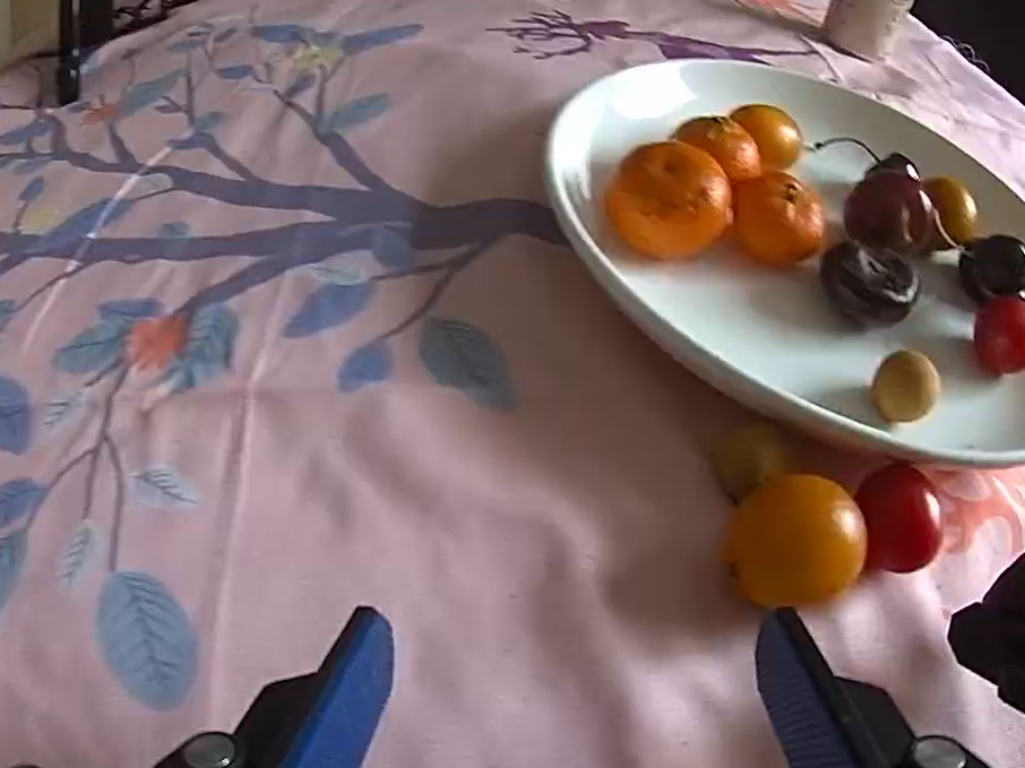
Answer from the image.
(1) Sweeping your gaze from the left side of the picture, which of the small orange fruit at 669,197 or the red tomato at 901,508 would you notice later?
Solution: the red tomato
(2) If the camera wanted to lean toward the white plate at 763,334, which way would it lean, right or left?
Solution: right
(3) If the red tomato at 901,508 stays put and the small orange fruit at 669,197 is nudged sideways toward it, is the small orange fruit at 669,197 nudged right or left?
Solution: right
(4) After applying np.flipud to the image, which would appear higher, the small orange fruit at 669,197 or the red tomato at 901,508?
Solution: the red tomato
(5) In a coordinate system for this image where y increases upward, would the red tomato at 901,508 get a lower y value than the small orange fruit at 669,197?
Solution: yes
